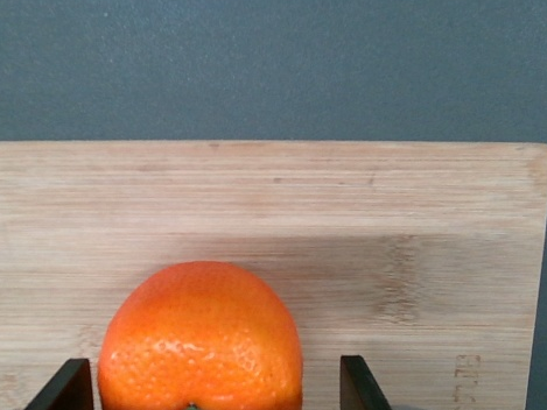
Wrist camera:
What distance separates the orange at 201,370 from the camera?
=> approximately 12.1 cm
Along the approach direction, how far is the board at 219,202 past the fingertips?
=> approximately 1.6 cm
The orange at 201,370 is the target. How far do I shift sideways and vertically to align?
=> 0.2 cm left, then 2.5 cm up
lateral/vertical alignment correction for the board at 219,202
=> 0.0 cm right, then 6.7 cm up
